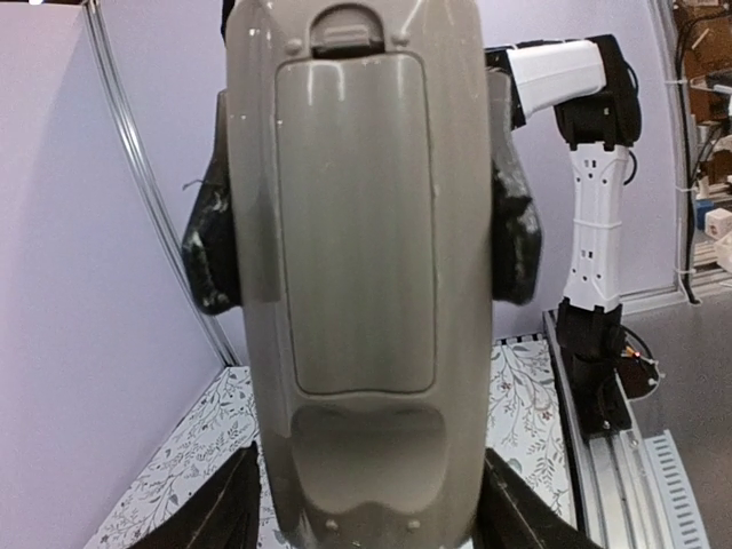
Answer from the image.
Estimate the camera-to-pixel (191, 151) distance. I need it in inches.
About 28.1in

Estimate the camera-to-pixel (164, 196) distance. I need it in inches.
About 30.6in

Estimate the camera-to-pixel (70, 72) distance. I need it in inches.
About 22.7in

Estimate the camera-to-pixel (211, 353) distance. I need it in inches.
About 34.7in

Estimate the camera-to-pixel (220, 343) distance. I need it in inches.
About 35.3in

